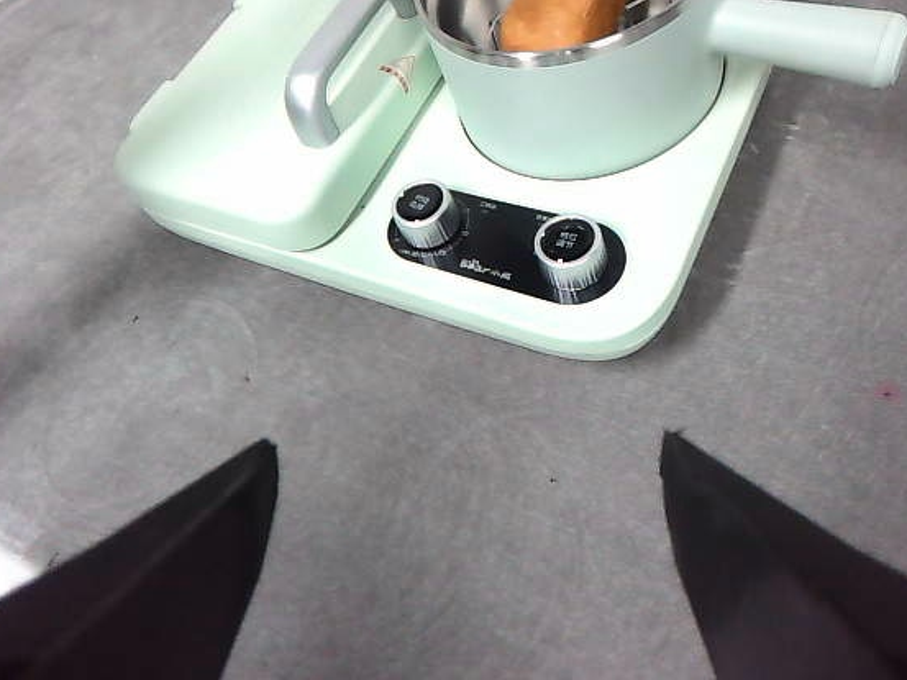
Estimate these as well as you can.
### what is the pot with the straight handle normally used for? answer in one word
cooking

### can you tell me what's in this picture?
a pale green countertop cooker with a matching pot holding an orange-brown item sits on a grey surface, with two dark gripper fingers in the foreground.

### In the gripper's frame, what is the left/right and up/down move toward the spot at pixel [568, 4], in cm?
4.8cm to the right, 6.9cm up.

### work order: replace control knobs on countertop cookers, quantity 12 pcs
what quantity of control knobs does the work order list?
12 pcs

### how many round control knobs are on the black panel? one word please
two

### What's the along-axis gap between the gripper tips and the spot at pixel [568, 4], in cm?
27.7cm.

